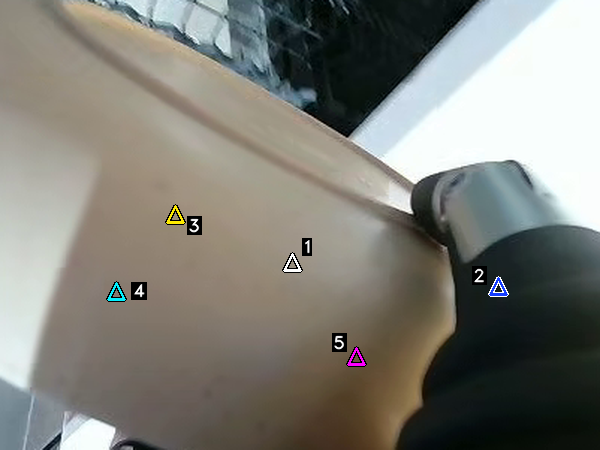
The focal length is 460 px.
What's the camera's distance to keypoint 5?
7.9 cm

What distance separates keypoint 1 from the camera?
7.8 cm

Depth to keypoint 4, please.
6.9 cm

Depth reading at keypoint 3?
7.3 cm

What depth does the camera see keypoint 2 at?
6.4 cm

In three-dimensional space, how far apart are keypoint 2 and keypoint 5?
2.8 cm

